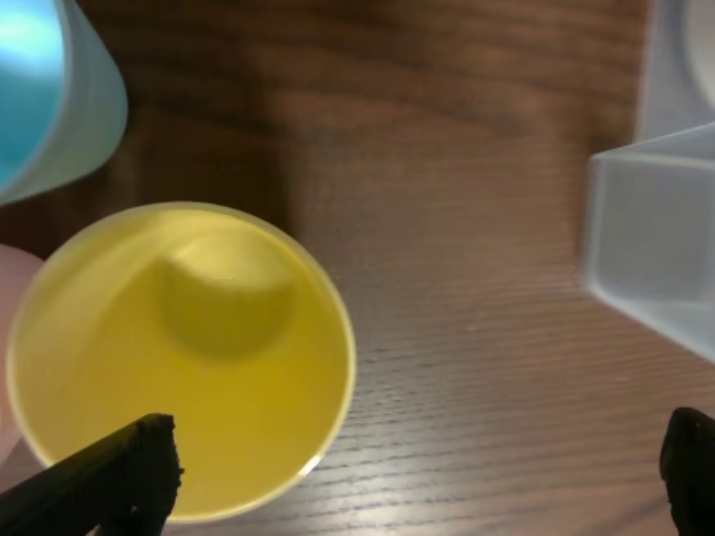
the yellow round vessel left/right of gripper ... left
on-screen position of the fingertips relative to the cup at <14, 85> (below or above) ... below
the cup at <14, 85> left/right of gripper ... left
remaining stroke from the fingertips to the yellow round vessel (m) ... 0.092
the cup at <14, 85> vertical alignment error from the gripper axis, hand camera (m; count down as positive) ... -0.050
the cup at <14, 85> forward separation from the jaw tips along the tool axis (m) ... 0.109
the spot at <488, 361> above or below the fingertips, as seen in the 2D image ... above
